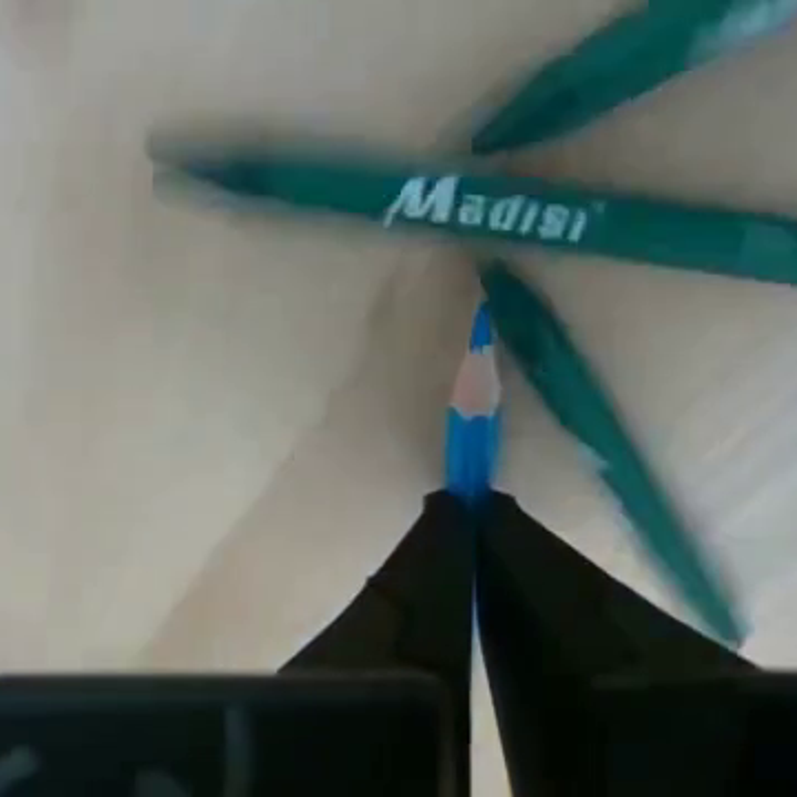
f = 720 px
1. Quick one: gripper-relative move to the blue pencil at column 466, row 421, all three components (cm)? Reply in plain English.
Approximately 0.2 cm to the left, 1.9 cm up and 0.4 cm back.
